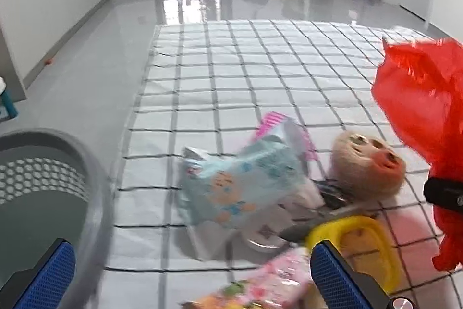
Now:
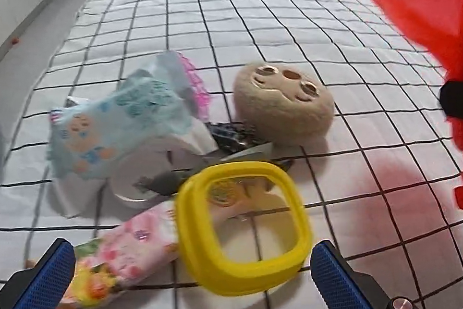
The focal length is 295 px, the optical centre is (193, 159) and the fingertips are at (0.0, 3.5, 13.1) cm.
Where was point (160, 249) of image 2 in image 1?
[301, 286]
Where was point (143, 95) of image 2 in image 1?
[280, 159]
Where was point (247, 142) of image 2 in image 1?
[345, 199]
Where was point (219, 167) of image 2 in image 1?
[342, 222]
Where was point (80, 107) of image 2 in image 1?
[218, 163]
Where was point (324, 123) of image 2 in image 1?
[400, 183]
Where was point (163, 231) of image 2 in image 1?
[301, 272]
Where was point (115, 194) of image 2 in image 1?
[248, 240]
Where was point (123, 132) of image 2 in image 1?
[264, 191]
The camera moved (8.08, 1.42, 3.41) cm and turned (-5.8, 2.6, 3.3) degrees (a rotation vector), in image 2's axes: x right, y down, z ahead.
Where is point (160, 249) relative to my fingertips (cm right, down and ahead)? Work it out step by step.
In image 1: (301, 286)
Lens distortion: too large to triangulate
Estimated depth ≈ 14.0 cm
Right of the camera ≈ -1.6 cm
Down from the camera ≈ 4.5 cm
From the fingertips = (right, down, depth) - fingertips = (-1.6, 4.5, 14.0) - (0.0, 3.5, 13.1) = (-1.6, 1.0, 0.9) cm
Would closing now pinch that exact spot? maybe
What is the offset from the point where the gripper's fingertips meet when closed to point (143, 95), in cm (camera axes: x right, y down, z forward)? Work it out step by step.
In image 1: (280, 159)
Lens distortion: small
Without the rotation = (280, 159) rotated by (5.8, -2.6, -3.3) degrees = (265, 125)
Disparity in x = 265 - 143 = 122 px
Pixels from centre = 265 - 193 = 72 px
Depth = (focal length * move right - pixels from centre * move ahead) / disparity = (295 * 8.08 - 72 * 3.41) / 122 = (2383.6 - 245.52) / 122 = 2138.08 / 122 = 17.5 cm
Right of the camera = (x - centre x) * depth / focal length = (143 - 193) * 17.5 / 295 = -3.0 cm
Down from the camera = (y - centre y) * depth / focal length = (95 - 159) * 17.5 / 295 = -3.8 cm
From the fingertips = (right, down, depth) - fingertips = (-3.0, -3.8, 17.5) - (0.0, 3.5, 13.1) = (-3.0, -7.3, 4.4) cm
Would closing now pinch that exact spot? no
